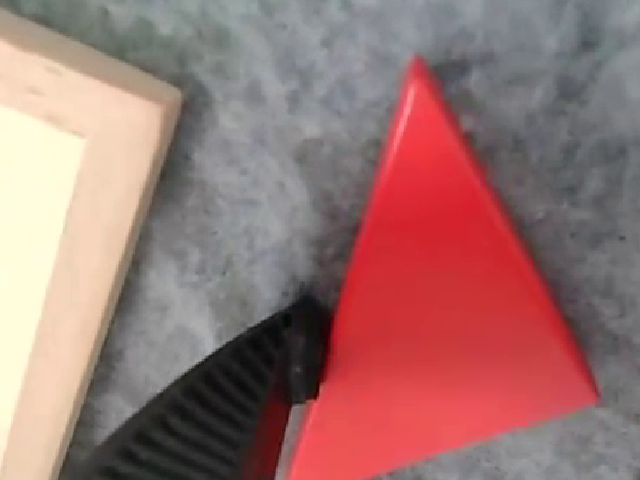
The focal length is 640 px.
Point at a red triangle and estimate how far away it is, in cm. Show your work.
Position in the image: (455, 352)
Edges: (345, 278), (576, 344)
Size in pixels = sqrt((576 - 345)^2 + (344 - 278)^2) = 240 px
Physical size ≈ 4.4 cm
Depth = focal length * physical size / size in pixels = 640 * 4.4 / 240 = 11.7 cm
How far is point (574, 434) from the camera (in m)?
0.131
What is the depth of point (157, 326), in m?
0.123
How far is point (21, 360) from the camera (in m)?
0.128
